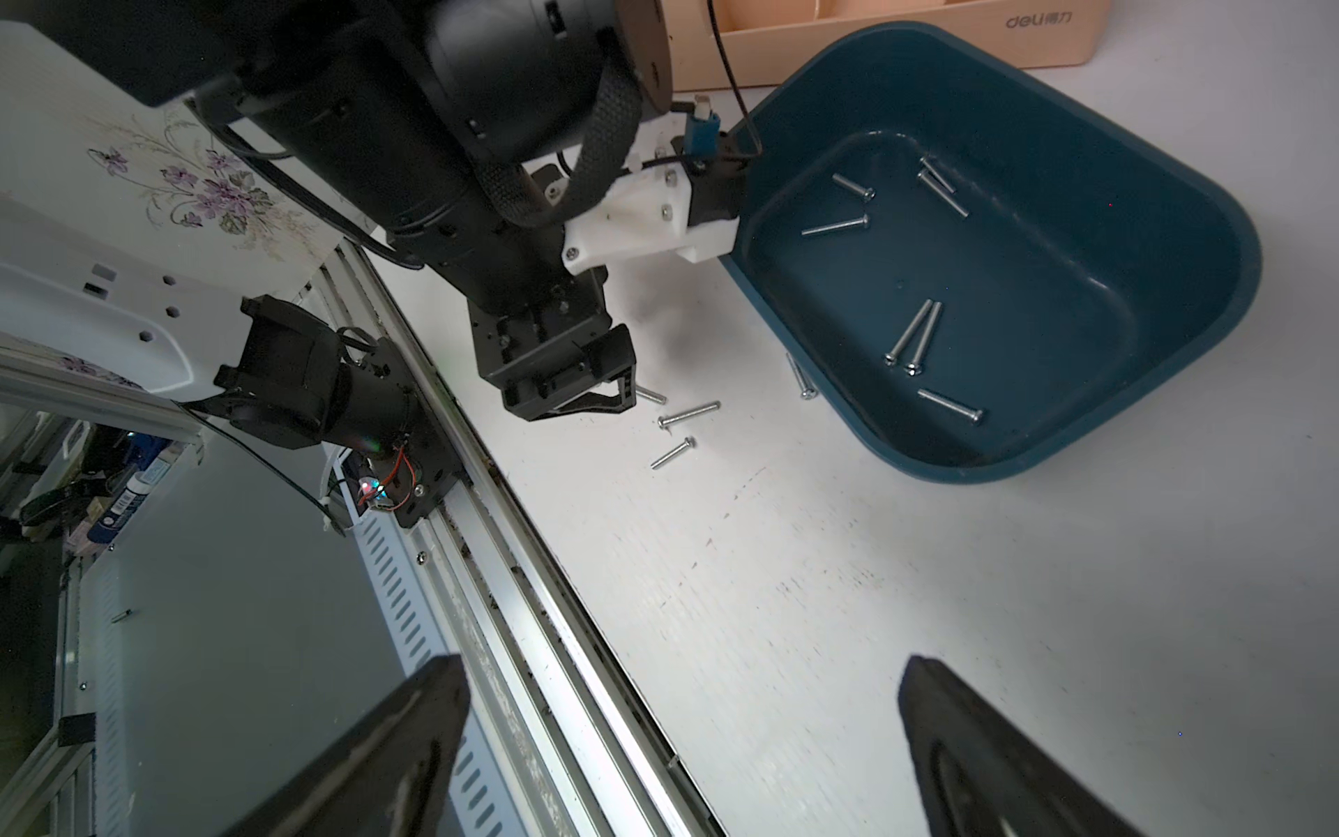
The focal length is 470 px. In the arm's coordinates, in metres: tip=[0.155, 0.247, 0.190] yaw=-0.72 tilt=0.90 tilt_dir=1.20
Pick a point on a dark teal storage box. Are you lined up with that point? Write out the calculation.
Dark teal storage box: pixel (1095, 274)
Where the gripper would land if lowered vertically: (809, 638)
Error right in the picture ≈ 0.163 m
Error up in the picture ≈ 0.169 m
Picture right, in the arm's axes = (cos(yaw), sin(yaw)) = (cos(-0.72), sin(-0.72)) = (0.752, -0.659)
Picture up, in the arm's axes = (-sin(yaw), cos(yaw)) = (0.659, 0.752)
Move = error right × picture right + error up × picture up = 0.163 × (0.752, -0.659) + 0.169 × (0.659, 0.752) = (0.234, 0.020) m
Target = tip + move = (0.155, 0.247) + (0.234, 0.020) = (0.389, 0.267) m
Length of the move = √(0.234² + 0.020²) = 0.235 m
Lined up (within 0.02 m)? 0.235 ≥ 0.02, so no
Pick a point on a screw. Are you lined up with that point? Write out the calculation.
Screw: pixel (932, 396)
Where the gripper would land if lowered vertically: (809, 638)
Error right in the picture ≈ 0.078 m
Error up in the picture ≈ 0.117 m
Picture right, in the arm's axes = (cos(yaw), sin(yaw)) = (cos(-0.72), sin(-0.72)) = (0.752, -0.659)
Picture up, in the arm's axes = (-sin(yaw), cos(yaw)) = (0.659, 0.752)
Move = error right × picture right + error up × picture up = 0.078 × (0.752, -0.659) + 0.117 × (0.659, 0.752) = (0.136, 0.037) m
Target = tip + move = (0.155, 0.247) + (0.136, 0.037) = (0.291, 0.284) m
Length of the move = √(0.136² + 0.037²) = 0.141 m
Lined up (within 0.02 m)? 0.141 ≥ 0.02, so no
